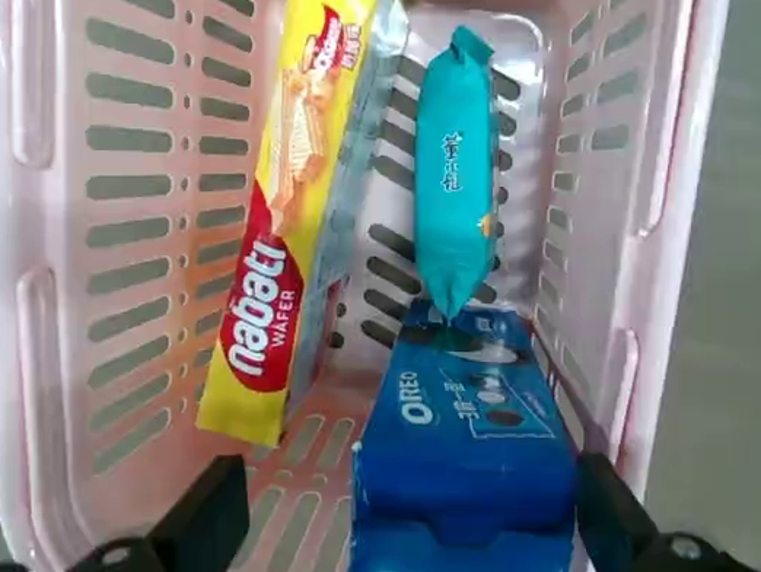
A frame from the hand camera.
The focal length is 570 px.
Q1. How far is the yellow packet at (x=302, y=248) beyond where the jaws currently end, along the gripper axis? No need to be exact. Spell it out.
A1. sixty-seven millimetres

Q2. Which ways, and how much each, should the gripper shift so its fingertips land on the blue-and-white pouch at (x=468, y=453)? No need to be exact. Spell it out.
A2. right fourteen millimetres, then up six millimetres, then back nine millimetres

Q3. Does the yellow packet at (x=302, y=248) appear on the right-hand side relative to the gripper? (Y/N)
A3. N

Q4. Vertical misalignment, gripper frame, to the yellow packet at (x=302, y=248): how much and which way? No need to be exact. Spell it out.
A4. up fifty-one millimetres

